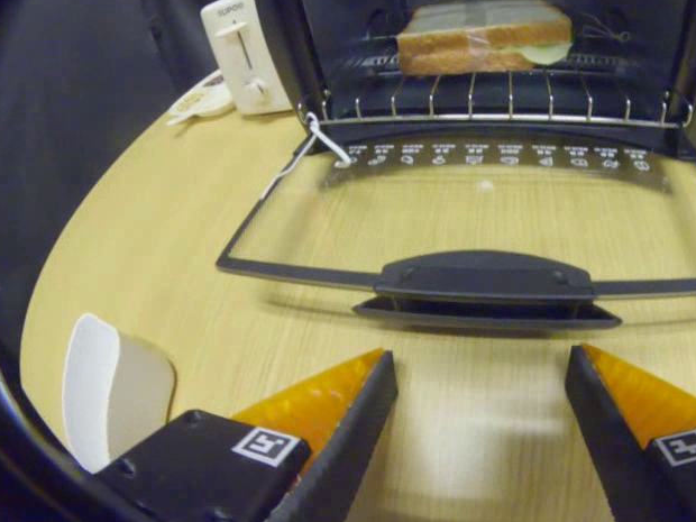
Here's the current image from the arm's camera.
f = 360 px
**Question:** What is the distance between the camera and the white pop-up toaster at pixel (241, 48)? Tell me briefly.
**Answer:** Roughly 11.2 inches.

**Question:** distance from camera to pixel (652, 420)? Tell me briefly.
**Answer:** About 2.6 inches from the camera.

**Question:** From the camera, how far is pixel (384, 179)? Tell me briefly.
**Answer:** Roughly 9.4 inches from the viewpoint.

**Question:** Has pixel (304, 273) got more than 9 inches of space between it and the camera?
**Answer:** nope

